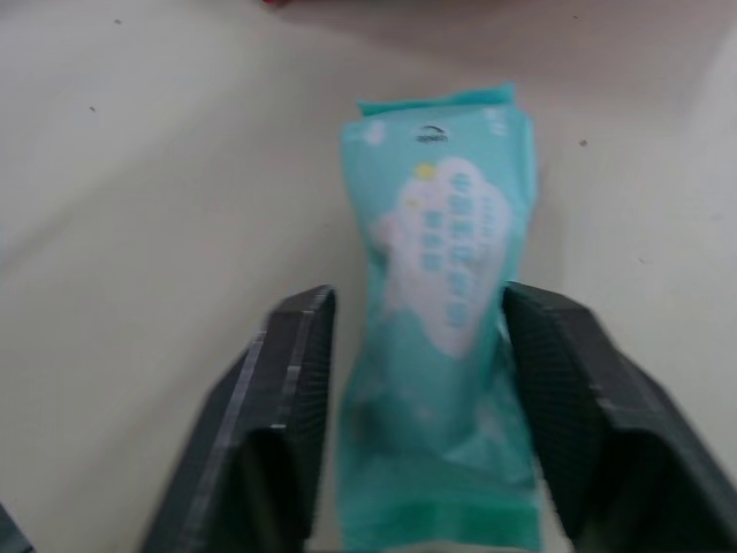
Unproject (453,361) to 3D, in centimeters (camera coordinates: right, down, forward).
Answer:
(1.6, 1.6, 8.5)

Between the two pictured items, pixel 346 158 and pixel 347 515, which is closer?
pixel 347 515

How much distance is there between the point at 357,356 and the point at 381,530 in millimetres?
36

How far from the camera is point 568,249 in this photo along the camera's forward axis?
112mm

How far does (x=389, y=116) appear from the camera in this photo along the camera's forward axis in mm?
117

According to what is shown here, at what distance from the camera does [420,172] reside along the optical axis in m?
0.104

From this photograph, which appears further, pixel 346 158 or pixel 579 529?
pixel 346 158

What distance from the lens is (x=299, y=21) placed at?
0.170m

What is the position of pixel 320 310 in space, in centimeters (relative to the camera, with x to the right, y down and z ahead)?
(-0.9, 0.7, 8.7)

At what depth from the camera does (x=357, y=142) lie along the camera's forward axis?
0.114m

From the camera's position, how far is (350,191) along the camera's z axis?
111 millimetres

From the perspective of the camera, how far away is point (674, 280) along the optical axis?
0.108m

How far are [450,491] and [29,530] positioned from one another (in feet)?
0.321

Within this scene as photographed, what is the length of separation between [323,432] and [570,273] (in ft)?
0.231

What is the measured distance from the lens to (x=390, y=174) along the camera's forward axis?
4.15 inches

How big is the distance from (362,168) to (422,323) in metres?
0.044

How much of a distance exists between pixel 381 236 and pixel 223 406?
5.0cm

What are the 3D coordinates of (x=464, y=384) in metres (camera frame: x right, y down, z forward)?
(0.018, 0.020, 0.085)

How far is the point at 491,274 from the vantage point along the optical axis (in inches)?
3.67

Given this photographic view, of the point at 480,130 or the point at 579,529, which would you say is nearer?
the point at 579,529

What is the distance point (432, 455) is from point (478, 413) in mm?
12
